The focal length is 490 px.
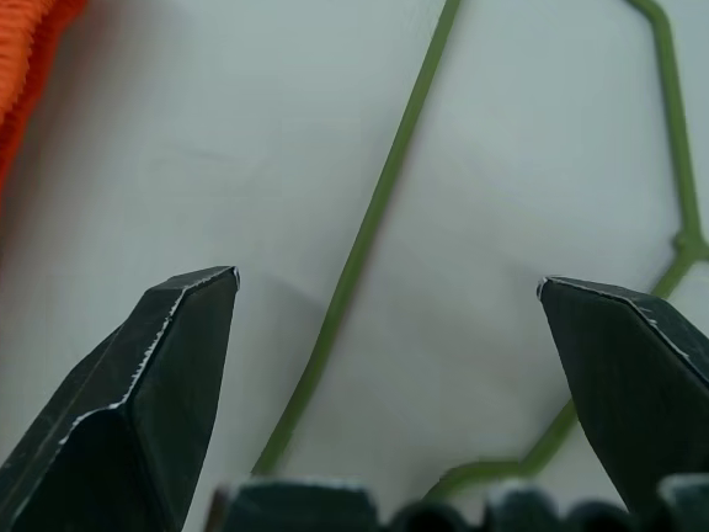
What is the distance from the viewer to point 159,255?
4.85 inches

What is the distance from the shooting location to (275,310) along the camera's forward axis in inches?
4.76

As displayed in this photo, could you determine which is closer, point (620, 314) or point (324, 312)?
point (620, 314)

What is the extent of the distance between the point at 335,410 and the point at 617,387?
6.2 cm

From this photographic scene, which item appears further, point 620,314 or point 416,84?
point 416,84

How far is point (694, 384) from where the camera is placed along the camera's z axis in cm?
6.1

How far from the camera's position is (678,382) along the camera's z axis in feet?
0.209

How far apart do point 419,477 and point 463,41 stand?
0.387 feet

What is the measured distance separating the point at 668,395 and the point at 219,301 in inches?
2.84

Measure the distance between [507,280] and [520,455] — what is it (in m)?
0.042

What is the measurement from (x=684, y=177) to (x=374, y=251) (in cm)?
8.6

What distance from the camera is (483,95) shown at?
0.442 ft

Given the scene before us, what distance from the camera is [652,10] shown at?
0.461 feet

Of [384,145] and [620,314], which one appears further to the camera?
[384,145]

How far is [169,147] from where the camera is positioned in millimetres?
132

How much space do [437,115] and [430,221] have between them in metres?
0.031

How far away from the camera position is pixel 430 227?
0.414 ft

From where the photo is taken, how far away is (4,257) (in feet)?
0.402

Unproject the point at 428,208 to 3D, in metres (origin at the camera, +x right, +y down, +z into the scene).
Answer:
(0.020, -0.015, 0.127)

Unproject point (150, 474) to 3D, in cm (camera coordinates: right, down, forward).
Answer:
(-2.5, 2.6, 6.1)

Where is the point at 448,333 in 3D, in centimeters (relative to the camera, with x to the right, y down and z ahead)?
(2.3, 1.6, 11.9)
